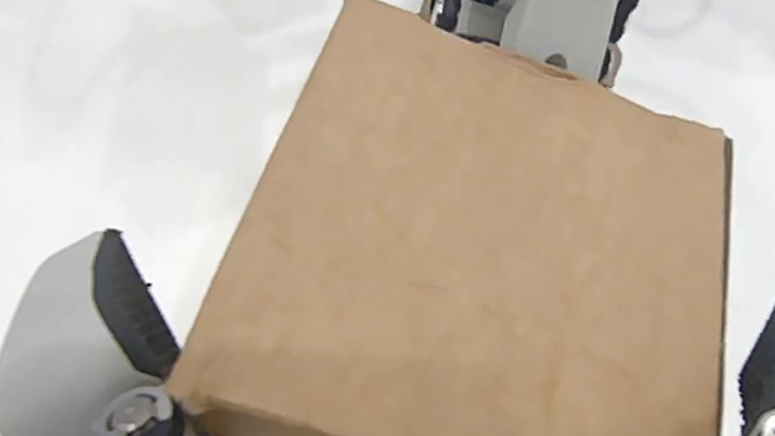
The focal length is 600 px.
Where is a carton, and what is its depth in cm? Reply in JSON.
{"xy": [476, 285], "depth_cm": 9.3}
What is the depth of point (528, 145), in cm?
10.7
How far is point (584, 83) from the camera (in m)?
0.120
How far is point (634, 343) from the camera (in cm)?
9.4
